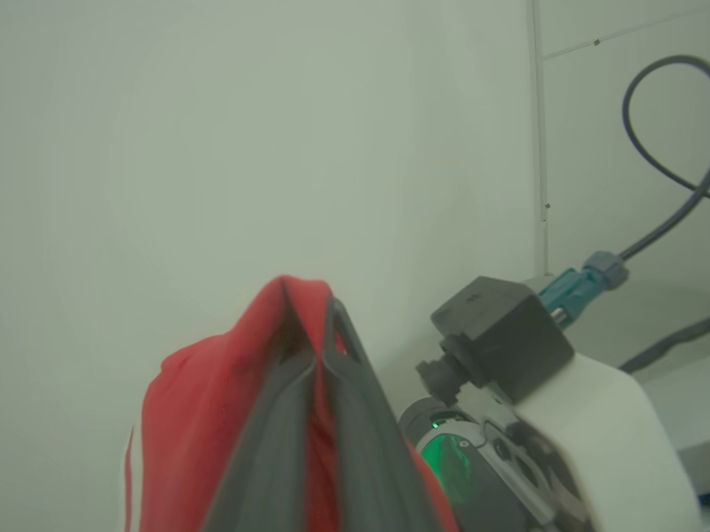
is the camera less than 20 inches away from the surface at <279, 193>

nope

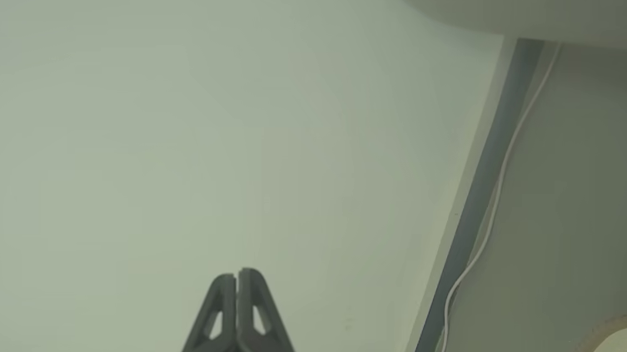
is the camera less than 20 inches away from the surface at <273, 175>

nope

